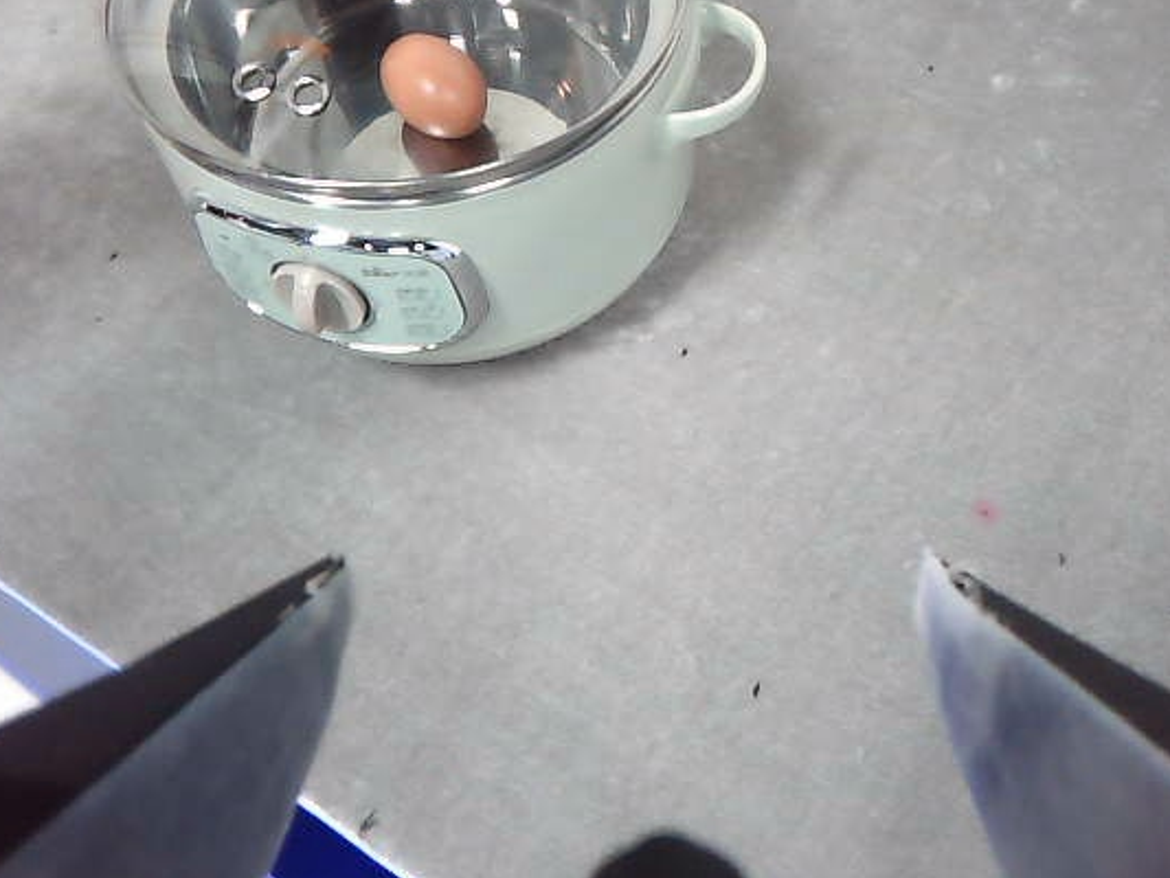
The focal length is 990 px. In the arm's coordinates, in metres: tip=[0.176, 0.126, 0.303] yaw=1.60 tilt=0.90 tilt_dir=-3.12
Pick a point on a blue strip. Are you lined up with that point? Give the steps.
Blue strip: at (66, 637)
Spot straight below the gripper: (634, 840)
Error right in the image ≈ -0.241 m
Error up in the image ≈ 0.076 m
Image right, in the arm's axes = (cos(yaw), sin(yaw)) = (cos(1.60), sin(1.60)) = (-0.029, 1.000)
Image up, in the arm's axes = (-sin(yaw), cos(yaw)) = (-1.000, -0.029)
Move = error right * image right + error up * image up = -0.241 * (-0.029, 1.000) + 0.076 * (-1.000, -0.029) = (-0.069, -0.243) m
Target = tip + move = (0.176, 0.126) + (-0.069, -0.243) = (0.107, -0.117) m
Length of the move = sqrt((-0.069)^2 + (-0.243)^2) = 0.253 m
Lined up (within 0.02 m)? 0.253 >= 0.02, so no
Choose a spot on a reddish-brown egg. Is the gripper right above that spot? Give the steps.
Reddish-brown egg: at (435, 84)
Spot straight below the gripper: (634, 840)
Error right in the image ≈ -0.096 m
Error up in the image ≈ 0.300 m
Image right, in the arm's axes = (cos(yaw), sin(yaw)) = (cos(1.60), sin(1.60)) = (-0.029, 1.000)
Image up, in the arm's axes = (-sin(yaw), cos(yaw)) = (-1.000, -0.029)
Move = error right * image right + error up * image up = -0.096 * (-0.029, 1.000) + 0.300 * (-1.000, -0.029) = (-0.297, -0.105) m
Target = tip + move = (0.176, 0.126) + (-0.297, -0.105) = (-0.121, 0.021) m
Length of the move = sqrt((-0.297)^2 + (-0.105)^2) = 0.315 m
Lined up (within 0.02 m)? 0.315 >= 0.02, so no
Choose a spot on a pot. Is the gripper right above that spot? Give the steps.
Pot: at (574, 198)
Spot straight below the gripper: (634, 840)
Error right in the image ≈ -0.030 m
Error up in the image ≈ 0.221 m
Image right, in the arm's axes = (cos(yaw), sin(yaw)) = (cos(1.60), sin(1.60)) = (-0.029, 1.000)
Image up, in the arm's axes = (-sin(yaw), cos(yaw)) = (-1.000, -0.029)
Move = error right * image right + error up * image up = -0.030 * (-0.029, 1.000) + 0.221 * (-1.000, -0.029) = (-0.220, -0.036) m
Target = tip + move = (0.176, 0.126) + (-0.220, -0.036) = (-0.044, 0.090) m
Length of the move = sqrt((-0.220)^2 + (-0.036)^2) = 0.223 m
Lined up (within 0.02 m)? 0.223 >= 0.02, so no
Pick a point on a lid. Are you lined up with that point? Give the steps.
Lid: at (574, 1)
Spot straight below the gripper: (634, 840)
Error right in the image ≈ -0.037 m
Error up in the image ≈ 0.362 m
Image right, in the arm's axes = (cos(yaw), sin(yaw)) = (cos(1.60), sin(1.60)) = (-0.029, 1.000)
Image up, in the arm's axes = (-sin(yaw), cos(yaw)) = (-1.000, -0.029)
Move = error right * image right + error up * image up = -0.037 * (-0.029, 1.000) + 0.362 * (-1.000, -0.029) = (-0.361, -0.047) m
Target = tip + move = (0.176, 0.126) + (-0.361, -0.047) = (-0.185, 0.079) m
Length of the move = sqrt((-0.361)^2 + (-0.047)^2) = 0.364 m
Lined up (within 0.02 m)? 0.364 >= 0.02, so no
